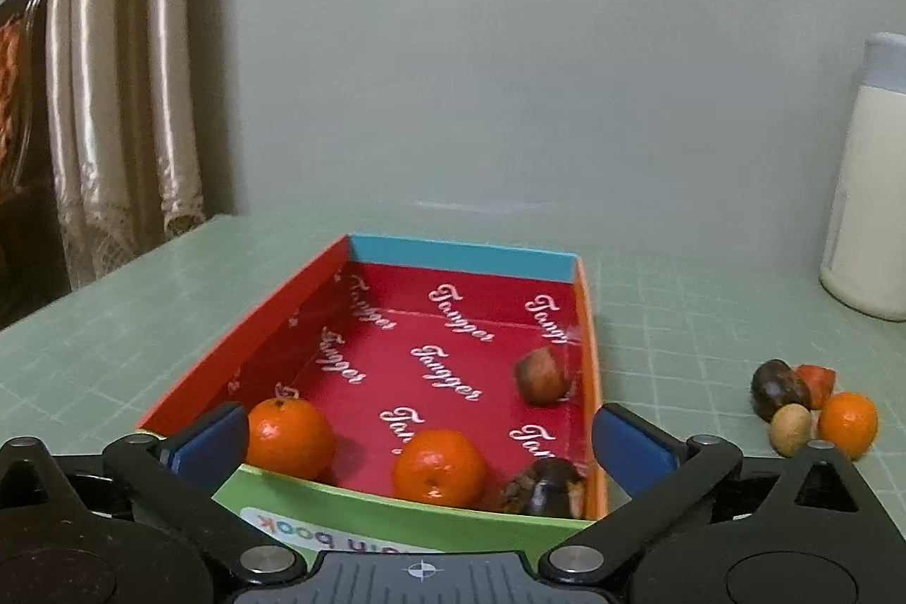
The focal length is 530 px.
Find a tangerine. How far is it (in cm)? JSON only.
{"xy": [440, 469], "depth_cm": 19.3}
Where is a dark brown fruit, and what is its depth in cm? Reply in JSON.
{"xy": [776, 386], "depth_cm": 24.7}
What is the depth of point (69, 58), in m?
0.52
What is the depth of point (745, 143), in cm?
46.7
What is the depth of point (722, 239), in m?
0.51
